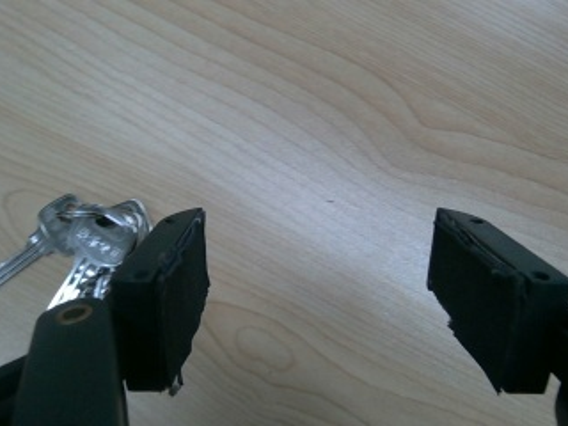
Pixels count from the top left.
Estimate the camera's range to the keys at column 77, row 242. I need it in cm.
15.7 centimetres
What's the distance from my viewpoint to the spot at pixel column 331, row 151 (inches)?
6.8 inches
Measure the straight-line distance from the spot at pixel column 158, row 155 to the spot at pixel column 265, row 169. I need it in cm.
4.9 centimetres
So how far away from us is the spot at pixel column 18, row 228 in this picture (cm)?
16.8 centimetres
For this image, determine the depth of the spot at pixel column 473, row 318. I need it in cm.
8.1 centimetres
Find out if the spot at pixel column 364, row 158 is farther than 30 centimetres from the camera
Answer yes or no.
No
